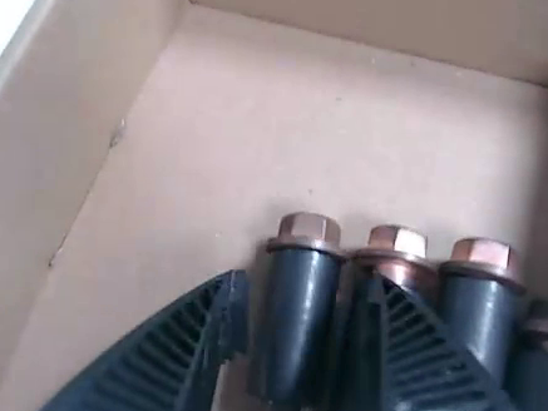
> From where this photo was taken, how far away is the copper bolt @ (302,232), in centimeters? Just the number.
14.7
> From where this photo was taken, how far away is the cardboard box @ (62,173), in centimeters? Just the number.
16.6
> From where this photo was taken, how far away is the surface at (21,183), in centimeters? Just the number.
15.2
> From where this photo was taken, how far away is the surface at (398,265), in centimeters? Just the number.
13.9
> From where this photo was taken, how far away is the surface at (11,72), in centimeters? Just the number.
14.0
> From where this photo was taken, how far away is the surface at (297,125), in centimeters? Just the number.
18.4
